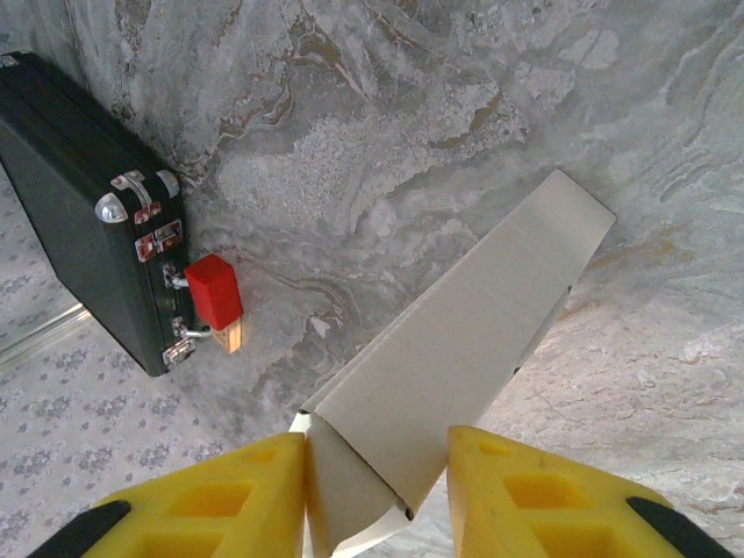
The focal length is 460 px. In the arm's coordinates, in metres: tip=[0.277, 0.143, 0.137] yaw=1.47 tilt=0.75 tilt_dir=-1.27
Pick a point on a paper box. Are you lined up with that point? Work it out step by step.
Paper box: at (430, 374)
Where the gripper would land if lowered vertically: (379, 450)
Gap right in the image ≈ -0.002 m
Gap up in the image ≈ 0.003 m
Image right, in the arm's axes = (cos(yaw), sin(yaw)) = (cos(1.47), sin(1.47)) = (0.101, 0.995)
Image up, in the arm's axes = (-sin(yaw), cos(yaw)) = (-0.995, 0.101)
Move = gap right × image right + gap up × image up = -0.002 × (0.101, 0.995) + 0.003 × (-0.995, 0.101) = (-0.003, -0.002) m
New position = tip + move = (0.277, 0.143) + (-0.003, -0.002) = (0.274, 0.141) m
Distance to move = √((-0.003)² + (-0.002)²) = 0.004 m
Lined up (within 0.02 m)? 0.004 < 0.02, so yes
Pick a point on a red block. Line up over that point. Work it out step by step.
Red block: at (213, 284)
Where the gripper would land if lowered vertically: (379, 450)
Gap right in the image ≈ -0.256 m
Gap up in the image ≈ -0.158 m, ignoring height (the point only appears above the landing spot because of the viewpoint)
Image right, in the arm's axes = (cos(yaw), sin(yaw)) = (cos(1.47), sin(1.47)) = (0.101, 0.995)
Image up, in the arm's axes = (-sin(yaw), cos(yaw)) = (-0.995, 0.101)
Move = gap right × image right + gap up × image up = -0.256 × (0.101, 0.995) + (-0.158) × (-0.995, 0.101) = (0.131, -0.271) m
New position = tip + move = (0.277, 0.143) + (0.131, -0.271) = (0.408, -0.128) m
Distance to move = √(0.131² + (-0.271)²) = 0.301 m
Lined up before the move (within 0.02 m)? 0.301 ≥ 0.02, so no
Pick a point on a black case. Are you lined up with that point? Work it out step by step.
Black case: at (101, 200)
Where the gripper would land if lowered vertically: (379, 450)
Gap right in the image ≈ -0.299 m
Gap up in the image ≈ -0.074 m, ignoring height (the point only appears above the landing spot because of the viewpoint)
Image right, in the arm's axes = (cos(yaw), sin(yaw)) = (cos(1.47), sin(1.47)) = (0.101, 0.995)
Image up, in the arm's axes = (-sin(yaw), cos(yaw)) = (-0.995, 0.101)
Move = gap right × image right + gap up × image up = -0.299 × (0.101, 0.995) + (-0.074) × (-0.995, 0.101) = (0.043, -0.305) m
New position = tip + move = (0.277, 0.143) + (0.043, -0.305) = (0.320, -0.162) m
Distance to move = √(0.043² + (-0.305)²) = 0.308 m
Lined up (within 0.02 m)? 0.308 ≥ 0.02, so no
